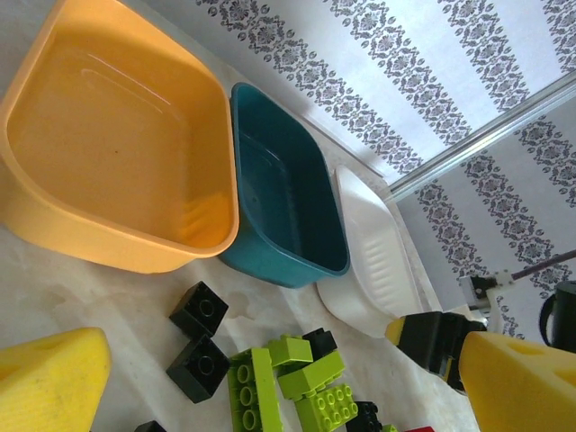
Determine whether the white container @ (358, 303) lies to the right or left of the gripper in image coordinates. -> Right
Measured from the camera's view, what's the offset of the orange-yellow container @ (117, 148) from the white container @ (358, 303) in left/right, up/down and forward/back? Report lengths in cm. -> Left by 23.2 cm, up by 15.7 cm and back by 8.5 cm
